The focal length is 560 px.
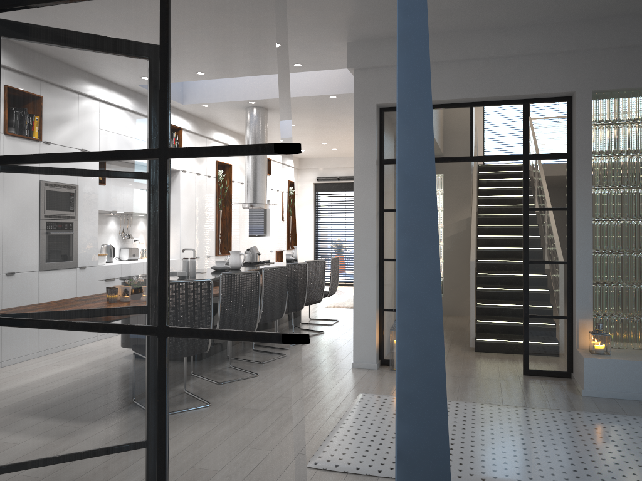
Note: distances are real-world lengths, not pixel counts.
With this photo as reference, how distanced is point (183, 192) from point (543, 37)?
4.67 meters

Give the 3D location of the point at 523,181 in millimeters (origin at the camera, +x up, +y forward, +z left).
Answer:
(431, 5438, -1984)

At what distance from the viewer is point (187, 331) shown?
5.16ft

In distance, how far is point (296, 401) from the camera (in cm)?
149

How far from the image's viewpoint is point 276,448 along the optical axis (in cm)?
150

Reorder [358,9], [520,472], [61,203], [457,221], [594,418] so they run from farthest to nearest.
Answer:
[457,221] > [358,9] > [594,418] > [520,472] > [61,203]

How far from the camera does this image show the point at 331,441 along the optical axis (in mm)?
3629

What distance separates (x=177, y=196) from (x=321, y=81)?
665 centimetres

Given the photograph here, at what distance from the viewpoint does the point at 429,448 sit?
1.50 metres

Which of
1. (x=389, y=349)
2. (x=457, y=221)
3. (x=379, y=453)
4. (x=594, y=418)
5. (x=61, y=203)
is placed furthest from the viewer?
(x=457, y=221)

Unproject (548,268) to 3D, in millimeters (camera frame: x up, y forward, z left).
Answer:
(-417, 5377, -2199)

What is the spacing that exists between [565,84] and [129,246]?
4.74m

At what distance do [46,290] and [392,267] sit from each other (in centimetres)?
439

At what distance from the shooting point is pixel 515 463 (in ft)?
10.8

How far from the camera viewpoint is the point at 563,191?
535cm

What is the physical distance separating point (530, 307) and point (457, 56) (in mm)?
2541

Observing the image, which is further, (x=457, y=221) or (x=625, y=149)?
(x=457, y=221)

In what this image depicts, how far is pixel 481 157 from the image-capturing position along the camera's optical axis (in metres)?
5.55

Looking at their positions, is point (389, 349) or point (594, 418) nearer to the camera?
point (594, 418)

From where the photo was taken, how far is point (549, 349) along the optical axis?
17.6 feet

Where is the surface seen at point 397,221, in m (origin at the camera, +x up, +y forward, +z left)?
(0.01, 1.53, -0.21)

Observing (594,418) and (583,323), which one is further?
(583,323)

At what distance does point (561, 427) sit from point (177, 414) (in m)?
3.25
